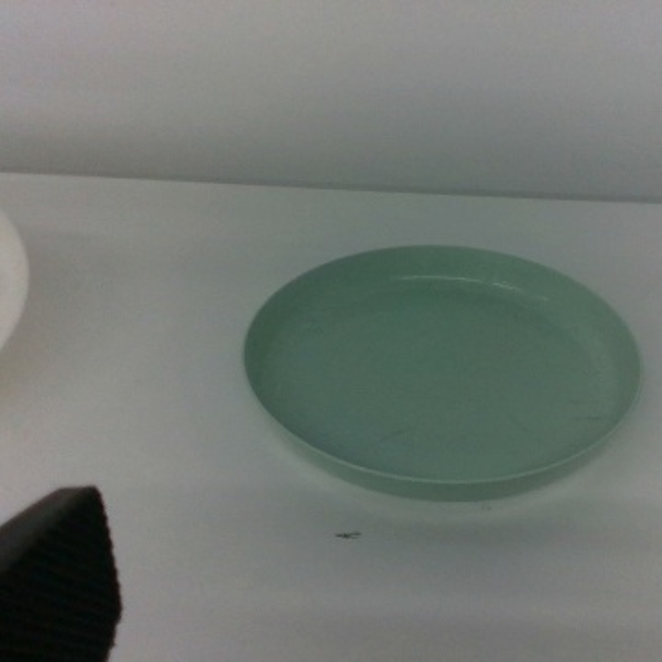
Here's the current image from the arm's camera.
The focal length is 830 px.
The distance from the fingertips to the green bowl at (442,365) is 299 millimetres.
